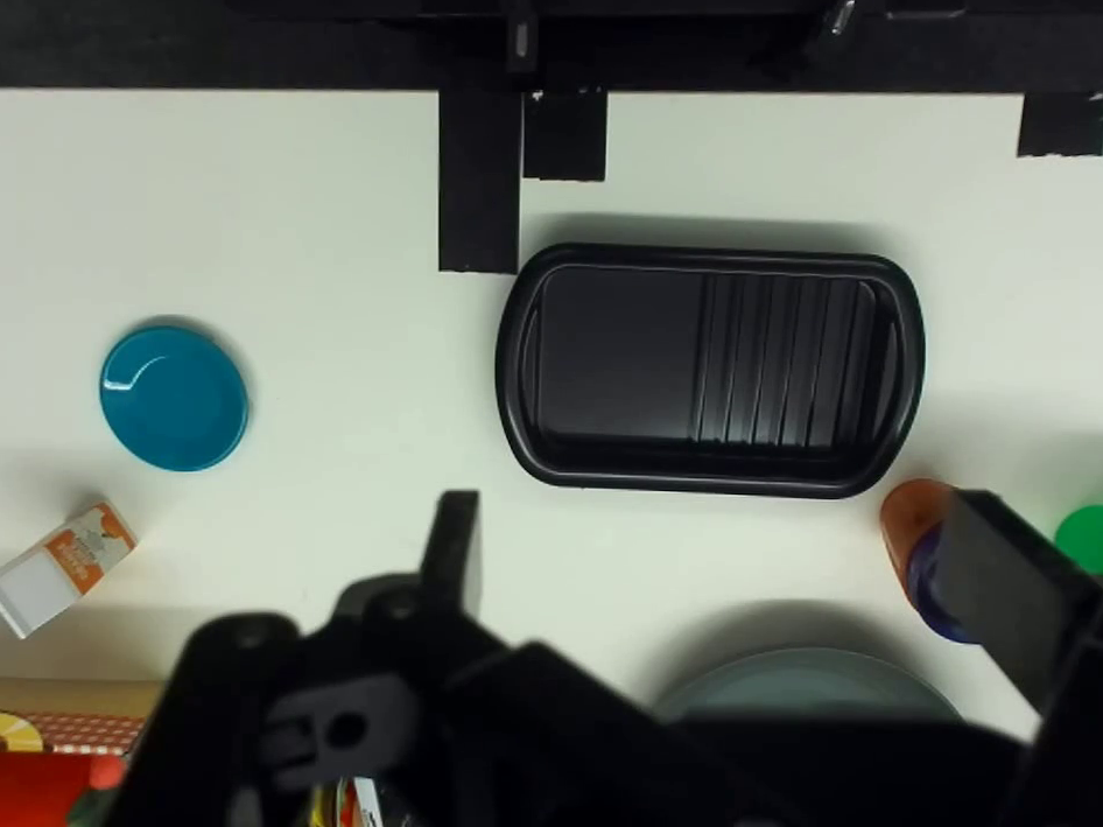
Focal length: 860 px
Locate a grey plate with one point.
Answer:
column 807, row 681
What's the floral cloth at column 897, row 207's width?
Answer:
not in this picture
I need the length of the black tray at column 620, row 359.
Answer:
25.6 centimetres
